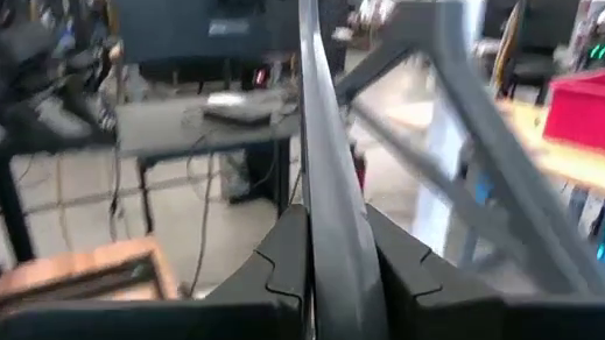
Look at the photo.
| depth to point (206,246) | 2.256 m |
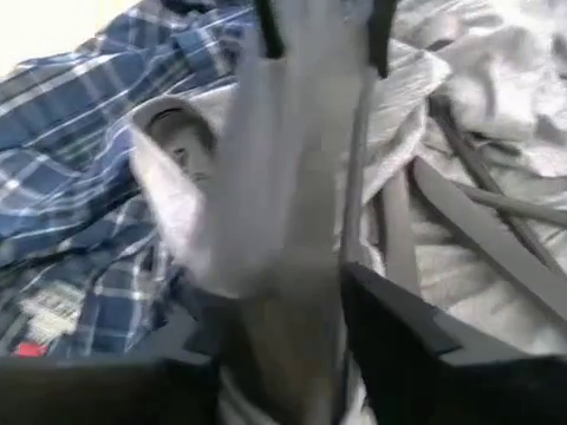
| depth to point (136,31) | 0.304 m |
